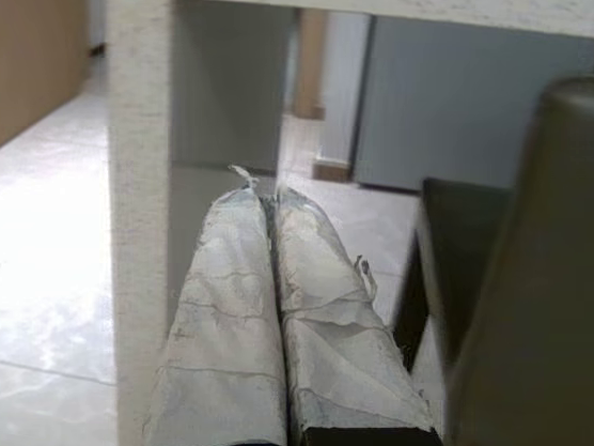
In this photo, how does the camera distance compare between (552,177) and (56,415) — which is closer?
(552,177)

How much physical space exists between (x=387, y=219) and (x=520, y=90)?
0.522 meters

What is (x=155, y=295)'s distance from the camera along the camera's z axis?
0.475 m

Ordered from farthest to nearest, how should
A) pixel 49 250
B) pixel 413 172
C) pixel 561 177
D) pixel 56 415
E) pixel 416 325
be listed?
pixel 413 172 > pixel 49 250 > pixel 56 415 > pixel 416 325 > pixel 561 177

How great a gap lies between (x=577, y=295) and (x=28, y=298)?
135.2 centimetres

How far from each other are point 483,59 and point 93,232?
1.201 m

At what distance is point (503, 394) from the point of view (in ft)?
1.534

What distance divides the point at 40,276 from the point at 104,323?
26.4cm

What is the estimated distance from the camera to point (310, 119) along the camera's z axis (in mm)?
2848

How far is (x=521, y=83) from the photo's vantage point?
208.5 centimetres

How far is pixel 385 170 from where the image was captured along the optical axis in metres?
2.242

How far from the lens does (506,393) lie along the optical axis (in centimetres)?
46.7

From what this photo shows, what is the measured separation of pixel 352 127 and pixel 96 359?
118.7 centimetres

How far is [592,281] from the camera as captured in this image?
0.421 meters

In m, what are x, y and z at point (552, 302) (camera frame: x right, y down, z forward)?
(0.148, 0.047, 0.431)

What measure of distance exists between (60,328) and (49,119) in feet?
4.793

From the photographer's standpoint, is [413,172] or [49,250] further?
[413,172]

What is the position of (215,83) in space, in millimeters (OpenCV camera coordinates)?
(-62, -103, 515)

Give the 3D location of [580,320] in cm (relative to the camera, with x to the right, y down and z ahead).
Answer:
(16.5, 5.8, 43.4)

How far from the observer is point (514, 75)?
2.083 meters

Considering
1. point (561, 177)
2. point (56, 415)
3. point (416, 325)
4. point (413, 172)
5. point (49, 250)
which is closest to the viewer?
point (561, 177)

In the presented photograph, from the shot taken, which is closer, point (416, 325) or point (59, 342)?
point (416, 325)

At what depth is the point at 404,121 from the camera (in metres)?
2.173
